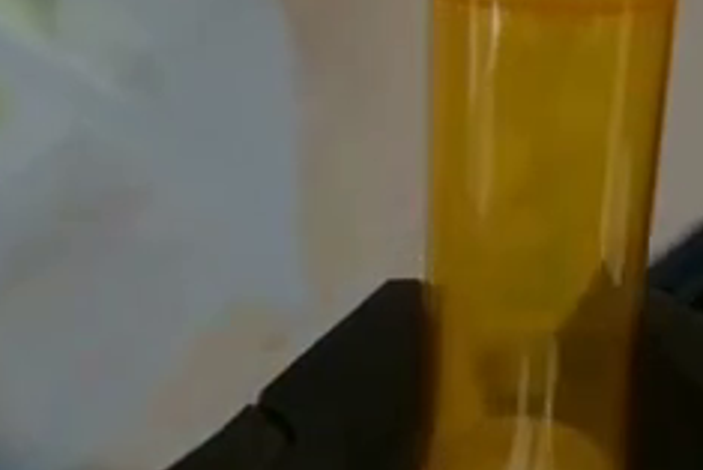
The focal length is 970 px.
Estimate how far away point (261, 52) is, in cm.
23.9
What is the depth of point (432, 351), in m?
0.095
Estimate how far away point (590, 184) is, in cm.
8.5
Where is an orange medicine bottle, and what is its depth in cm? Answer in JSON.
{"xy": [545, 214], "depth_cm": 8.5}
